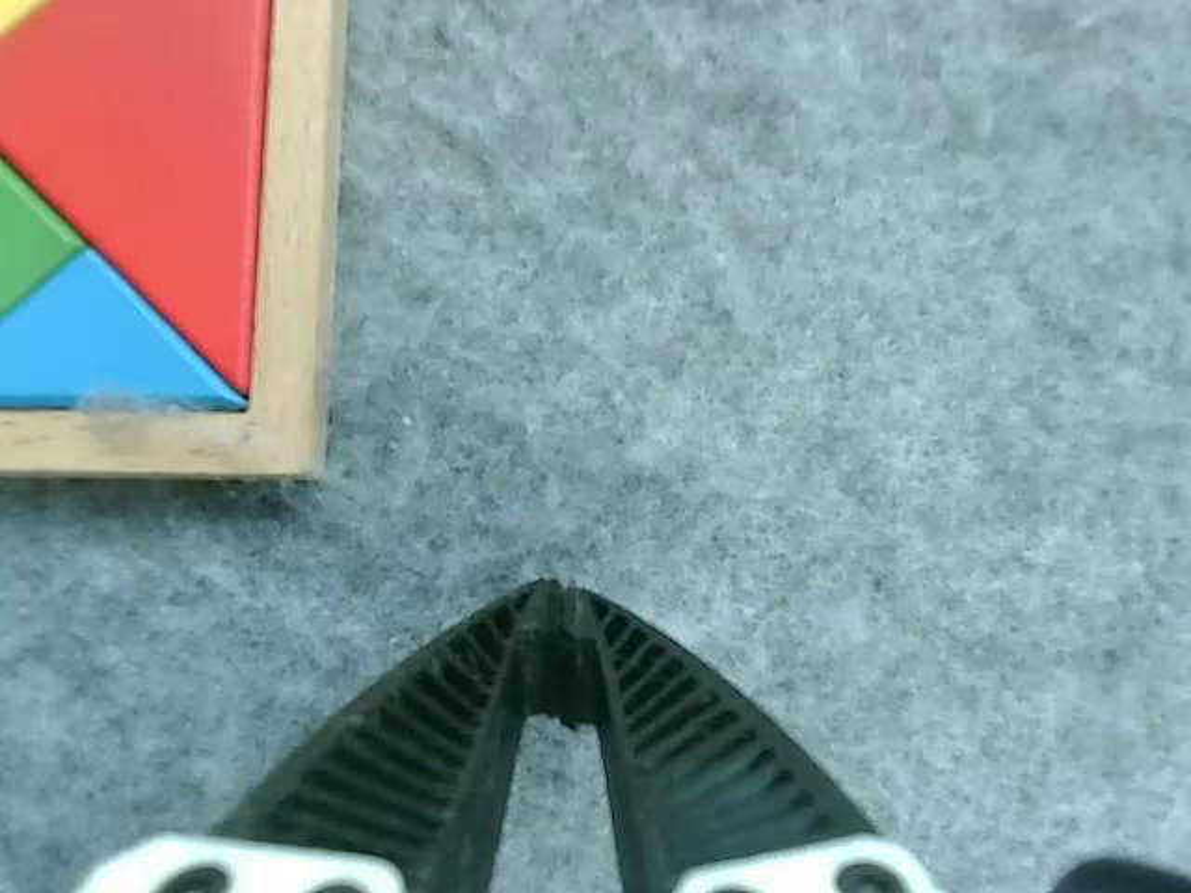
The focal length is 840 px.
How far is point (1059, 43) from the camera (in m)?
0.16
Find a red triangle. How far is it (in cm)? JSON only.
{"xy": [131, 97], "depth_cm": 13.0}
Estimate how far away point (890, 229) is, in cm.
14.7
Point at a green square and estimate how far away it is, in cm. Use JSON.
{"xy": [40, 240], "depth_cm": 12.5}
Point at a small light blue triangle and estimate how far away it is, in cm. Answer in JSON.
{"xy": [84, 343], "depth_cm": 12.4}
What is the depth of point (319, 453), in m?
0.13
